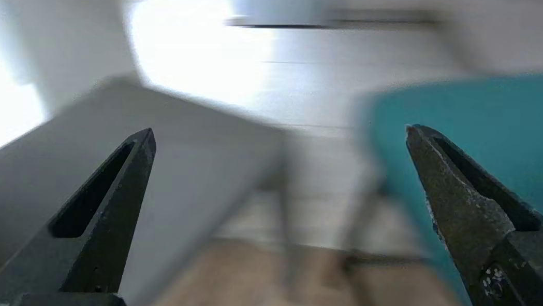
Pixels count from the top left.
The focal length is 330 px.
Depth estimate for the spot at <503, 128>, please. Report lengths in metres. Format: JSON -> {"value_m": 0.42}
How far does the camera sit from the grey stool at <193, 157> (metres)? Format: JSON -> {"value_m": 0.45}
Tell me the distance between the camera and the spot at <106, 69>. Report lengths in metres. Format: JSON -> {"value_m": 1.00}
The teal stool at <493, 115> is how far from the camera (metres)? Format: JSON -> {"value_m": 0.44}
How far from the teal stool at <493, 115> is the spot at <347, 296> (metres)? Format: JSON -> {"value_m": 0.62}
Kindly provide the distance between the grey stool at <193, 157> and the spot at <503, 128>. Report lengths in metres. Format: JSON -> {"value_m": 0.39}
